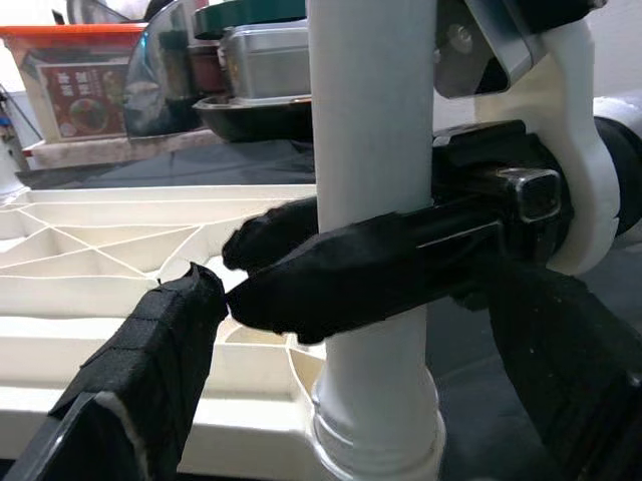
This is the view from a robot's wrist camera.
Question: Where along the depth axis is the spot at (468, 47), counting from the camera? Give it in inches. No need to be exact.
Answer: 5

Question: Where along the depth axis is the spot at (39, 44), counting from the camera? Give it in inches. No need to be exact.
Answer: 36

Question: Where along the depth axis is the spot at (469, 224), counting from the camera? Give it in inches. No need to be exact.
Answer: 4

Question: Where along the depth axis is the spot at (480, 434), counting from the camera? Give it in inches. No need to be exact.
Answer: 7

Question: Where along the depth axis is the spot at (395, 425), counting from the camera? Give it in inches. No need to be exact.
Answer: 5

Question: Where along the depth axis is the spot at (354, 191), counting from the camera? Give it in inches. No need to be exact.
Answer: 4

